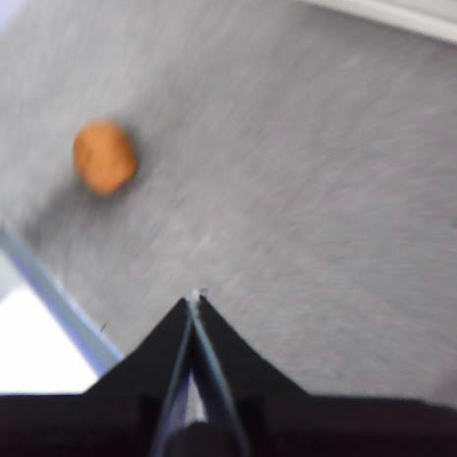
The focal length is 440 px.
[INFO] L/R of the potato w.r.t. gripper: Left.
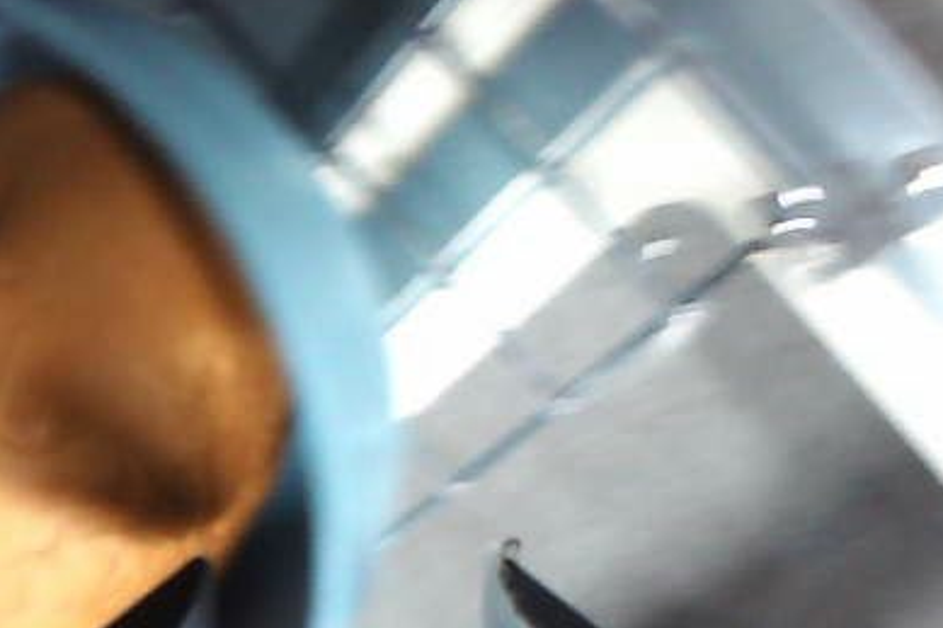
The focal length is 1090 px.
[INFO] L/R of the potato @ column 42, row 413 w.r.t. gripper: Left.
